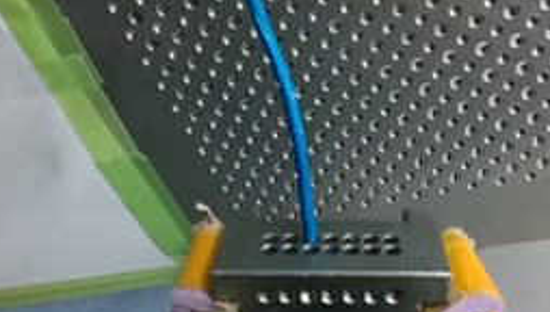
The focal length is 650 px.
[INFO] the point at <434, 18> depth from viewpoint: 377 mm.
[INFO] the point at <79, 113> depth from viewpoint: 481 mm.
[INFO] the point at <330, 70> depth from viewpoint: 414 mm.
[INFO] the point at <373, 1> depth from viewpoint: 377 mm.
